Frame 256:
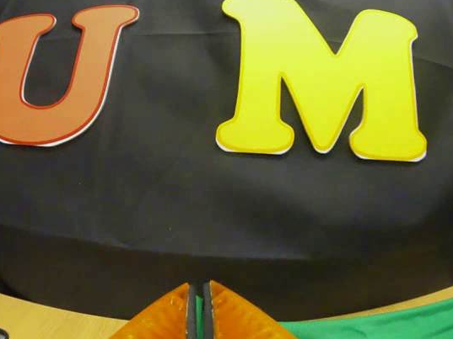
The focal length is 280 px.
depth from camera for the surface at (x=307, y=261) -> around 375 millimetres
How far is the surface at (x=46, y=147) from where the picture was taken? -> around 340 millimetres
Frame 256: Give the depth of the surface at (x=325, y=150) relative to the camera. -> around 368 millimetres
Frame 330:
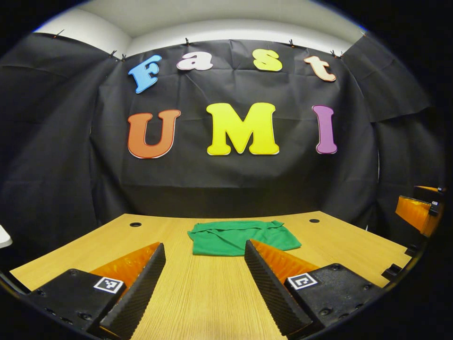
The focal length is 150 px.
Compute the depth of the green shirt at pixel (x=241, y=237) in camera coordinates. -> around 488 millimetres
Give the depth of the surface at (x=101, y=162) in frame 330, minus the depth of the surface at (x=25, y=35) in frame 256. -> 318 millimetres
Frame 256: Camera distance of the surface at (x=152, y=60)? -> around 350 millimetres
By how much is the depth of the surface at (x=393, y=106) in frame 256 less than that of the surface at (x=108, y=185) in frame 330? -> 299 millimetres
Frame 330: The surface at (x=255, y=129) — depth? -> around 697 millimetres
